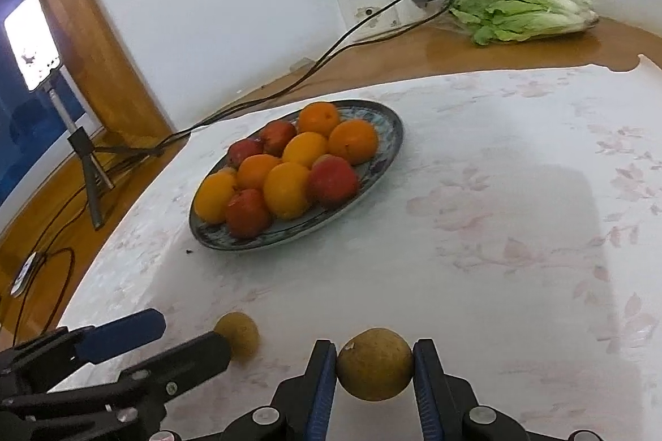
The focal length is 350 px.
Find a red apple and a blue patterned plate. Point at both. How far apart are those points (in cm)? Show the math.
Red apple: pixel (333, 182), depth: about 18.9 cm
Blue patterned plate: pixel (386, 121), depth: about 25.0 cm
Gap in the image plane: about 6.9 cm
Depth gap = 25.0 - 18.9 = 6.1 cm
Total distance = sqrt(gap in the image plane^2 + depth gap^2) = sqrt(6.9^2 + 6.1^2) = 9.2 cm
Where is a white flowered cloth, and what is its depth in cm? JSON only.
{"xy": [590, 259], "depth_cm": 14.7}
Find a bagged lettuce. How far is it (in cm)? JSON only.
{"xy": [534, 7], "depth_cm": 32.3}
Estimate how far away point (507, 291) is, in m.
0.152
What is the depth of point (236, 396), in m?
0.155
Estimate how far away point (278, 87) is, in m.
0.464
